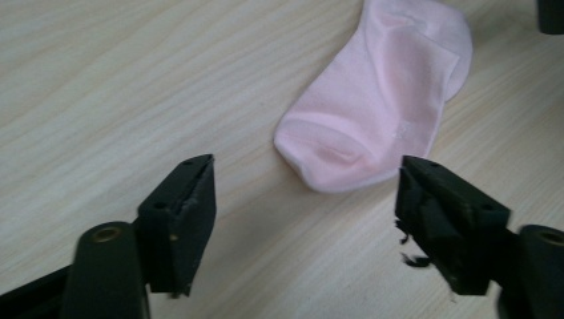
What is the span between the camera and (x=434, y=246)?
0.076 m

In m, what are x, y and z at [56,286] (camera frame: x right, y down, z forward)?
(-0.048, 0.027, 0.061)

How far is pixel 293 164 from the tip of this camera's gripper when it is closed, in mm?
41

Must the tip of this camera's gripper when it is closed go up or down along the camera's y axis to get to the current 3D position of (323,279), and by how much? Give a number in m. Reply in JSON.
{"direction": "down", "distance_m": 0.053}

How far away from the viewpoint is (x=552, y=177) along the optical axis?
0.616 feet

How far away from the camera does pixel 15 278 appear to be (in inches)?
4.85

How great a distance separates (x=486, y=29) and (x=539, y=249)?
0.212 m

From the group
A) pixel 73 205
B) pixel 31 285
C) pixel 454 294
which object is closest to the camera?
pixel 31 285

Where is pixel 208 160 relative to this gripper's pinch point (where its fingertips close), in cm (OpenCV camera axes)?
(-3.4, -0.7, -1.8)

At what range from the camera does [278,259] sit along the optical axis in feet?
0.473

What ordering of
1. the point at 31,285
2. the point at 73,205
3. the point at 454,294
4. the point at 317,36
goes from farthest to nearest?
the point at 317,36, the point at 454,294, the point at 73,205, the point at 31,285

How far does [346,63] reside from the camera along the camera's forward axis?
163 mm

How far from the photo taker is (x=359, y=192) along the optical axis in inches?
6.34

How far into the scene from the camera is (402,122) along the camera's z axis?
17.7 centimetres

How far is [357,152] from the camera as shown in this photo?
158mm

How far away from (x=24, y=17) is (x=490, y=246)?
0.225m

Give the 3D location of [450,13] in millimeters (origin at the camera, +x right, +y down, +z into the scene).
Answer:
(115, -100, 196)

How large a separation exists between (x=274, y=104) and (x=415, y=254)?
114 mm

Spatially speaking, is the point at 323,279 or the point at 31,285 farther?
the point at 323,279

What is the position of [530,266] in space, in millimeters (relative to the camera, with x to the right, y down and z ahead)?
(50, 21, 58)

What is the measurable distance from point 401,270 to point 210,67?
153mm

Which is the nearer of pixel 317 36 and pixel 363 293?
pixel 363 293

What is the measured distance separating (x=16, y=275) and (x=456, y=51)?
0.269 m

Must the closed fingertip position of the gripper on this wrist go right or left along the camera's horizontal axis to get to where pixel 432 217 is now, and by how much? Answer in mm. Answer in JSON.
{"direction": "right", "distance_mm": 32}

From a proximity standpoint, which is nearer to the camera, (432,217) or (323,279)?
(432,217)

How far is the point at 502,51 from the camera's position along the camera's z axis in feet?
0.683

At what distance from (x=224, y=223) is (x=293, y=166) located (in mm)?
46
